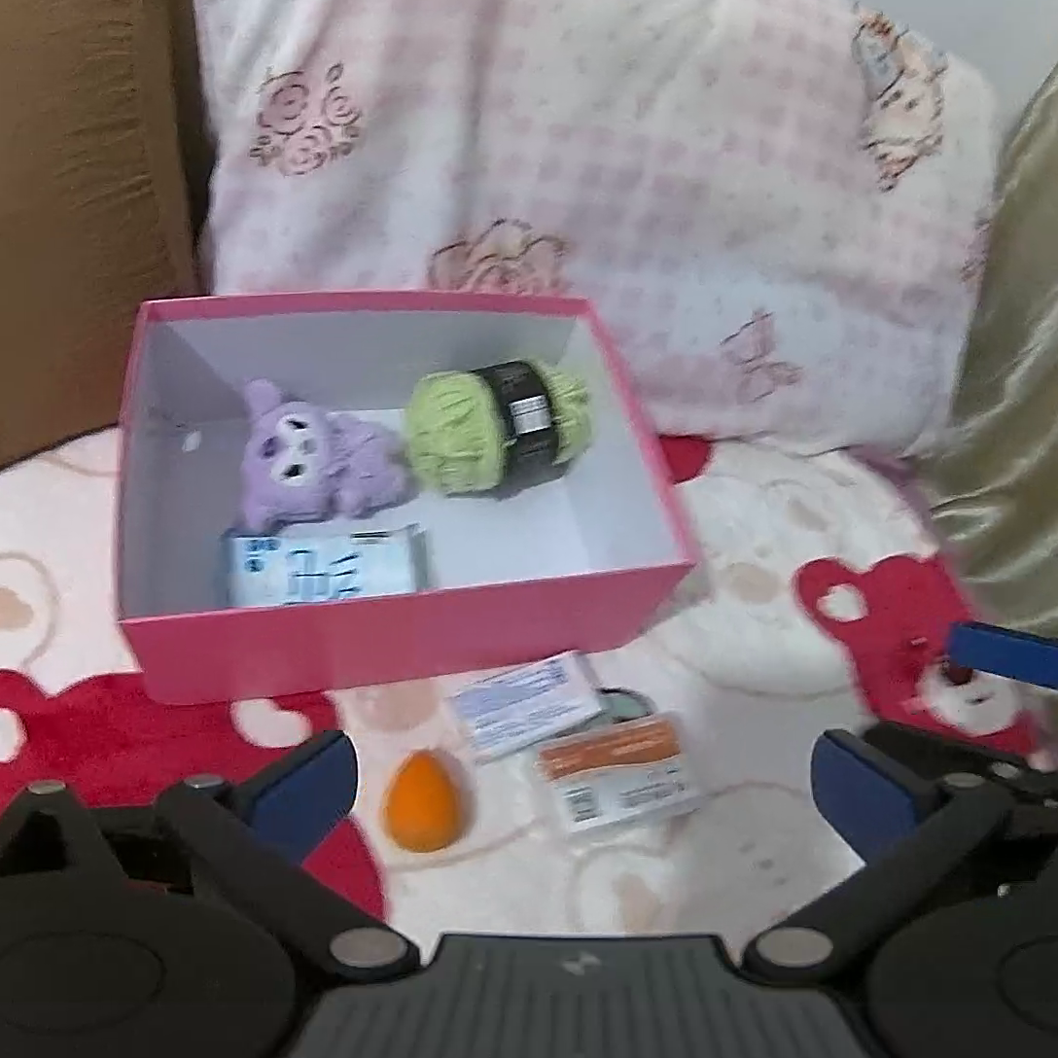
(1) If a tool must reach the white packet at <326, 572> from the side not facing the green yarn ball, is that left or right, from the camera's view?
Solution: Left
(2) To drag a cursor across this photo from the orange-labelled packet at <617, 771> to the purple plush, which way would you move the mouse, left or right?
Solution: Left
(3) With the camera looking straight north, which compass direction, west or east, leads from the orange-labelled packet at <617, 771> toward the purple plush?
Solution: West
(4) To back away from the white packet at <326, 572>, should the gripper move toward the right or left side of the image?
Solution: Right
